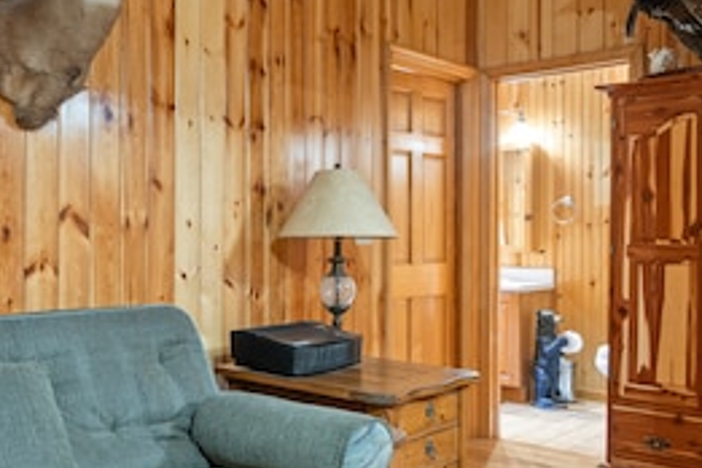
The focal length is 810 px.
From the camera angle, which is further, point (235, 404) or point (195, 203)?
point (195, 203)

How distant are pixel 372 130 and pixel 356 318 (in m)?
0.88

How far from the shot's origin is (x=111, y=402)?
215 cm

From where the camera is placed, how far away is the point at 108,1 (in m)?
2.21

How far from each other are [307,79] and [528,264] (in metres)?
3.35

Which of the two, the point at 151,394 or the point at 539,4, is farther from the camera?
the point at 539,4

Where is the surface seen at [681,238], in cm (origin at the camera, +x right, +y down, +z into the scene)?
(131, 2, 368)

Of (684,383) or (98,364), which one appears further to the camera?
(684,383)

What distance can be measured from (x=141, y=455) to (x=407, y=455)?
34.0 inches

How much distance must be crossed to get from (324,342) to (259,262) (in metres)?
0.57

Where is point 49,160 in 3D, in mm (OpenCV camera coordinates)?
(-931, -230, 2375)

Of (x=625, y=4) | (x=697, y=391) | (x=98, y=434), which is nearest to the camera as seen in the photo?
(x=98, y=434)

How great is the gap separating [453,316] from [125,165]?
2483 millimetres

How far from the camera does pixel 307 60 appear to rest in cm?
349

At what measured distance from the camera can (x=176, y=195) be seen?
2.81m

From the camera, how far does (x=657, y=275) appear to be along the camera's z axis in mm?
3740

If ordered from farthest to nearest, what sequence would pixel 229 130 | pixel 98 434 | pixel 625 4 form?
pixel 625 4, pixel 229 130, pixel 98 434

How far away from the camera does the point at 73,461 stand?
1.85m

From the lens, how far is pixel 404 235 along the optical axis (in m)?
4.24

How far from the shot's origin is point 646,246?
3.76m

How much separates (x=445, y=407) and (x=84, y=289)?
1244 millimetres

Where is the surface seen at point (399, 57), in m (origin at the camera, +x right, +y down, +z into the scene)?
(0.20, -0.85, 4.08)

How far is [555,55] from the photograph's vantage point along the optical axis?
444 centimetres
